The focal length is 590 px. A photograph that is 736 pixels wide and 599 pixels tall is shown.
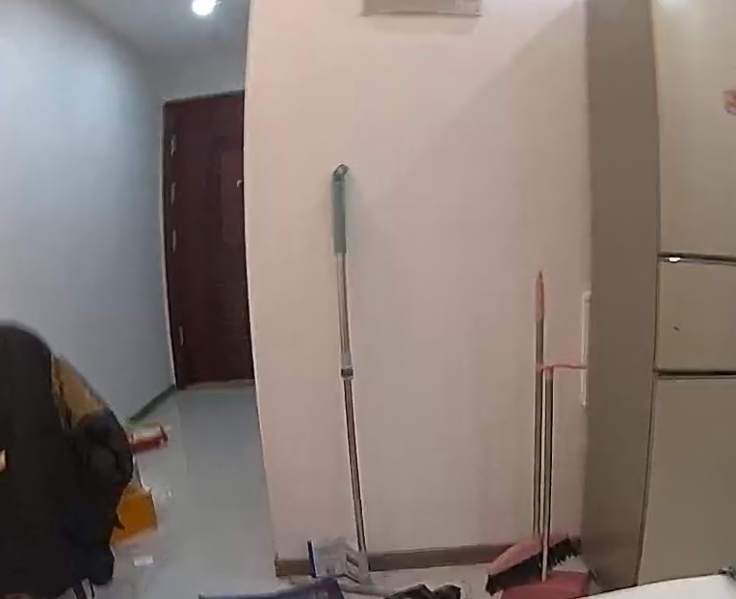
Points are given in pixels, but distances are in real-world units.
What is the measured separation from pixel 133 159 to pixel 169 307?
117.0 centimetres

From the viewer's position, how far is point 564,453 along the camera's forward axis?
162.6cm

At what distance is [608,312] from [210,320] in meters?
3.393

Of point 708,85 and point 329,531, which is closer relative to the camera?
point 708,85

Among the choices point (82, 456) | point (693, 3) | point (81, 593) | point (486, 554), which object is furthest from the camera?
point (486, 554)

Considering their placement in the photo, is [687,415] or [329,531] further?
[329,531]

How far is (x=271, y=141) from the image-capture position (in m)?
1.610

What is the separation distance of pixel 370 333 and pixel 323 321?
0.134m

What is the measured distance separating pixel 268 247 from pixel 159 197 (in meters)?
3.049

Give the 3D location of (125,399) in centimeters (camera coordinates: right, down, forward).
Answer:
(-153.8, 54.7, 348.0)

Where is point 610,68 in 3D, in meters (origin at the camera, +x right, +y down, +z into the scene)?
(0.579, -0.624, 1.360)

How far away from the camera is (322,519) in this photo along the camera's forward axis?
5.532 ft

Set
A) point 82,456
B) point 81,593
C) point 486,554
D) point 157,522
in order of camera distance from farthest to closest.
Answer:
point 157,522 > point 486,554 > point 81,593 > point 82,456

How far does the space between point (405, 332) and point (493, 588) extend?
2.461ft

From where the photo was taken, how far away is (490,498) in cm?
165.2

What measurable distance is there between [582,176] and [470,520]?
106.4cm

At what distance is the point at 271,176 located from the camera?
1.616 m

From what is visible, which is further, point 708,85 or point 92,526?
point 92,526

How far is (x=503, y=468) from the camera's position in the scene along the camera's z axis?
1640mm

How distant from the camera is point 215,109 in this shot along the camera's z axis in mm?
4211

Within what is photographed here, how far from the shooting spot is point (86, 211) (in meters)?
3.119

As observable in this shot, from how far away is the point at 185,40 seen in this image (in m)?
3.764

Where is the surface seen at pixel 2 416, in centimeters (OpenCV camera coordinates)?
(-85.5, 20.5, 116.4)
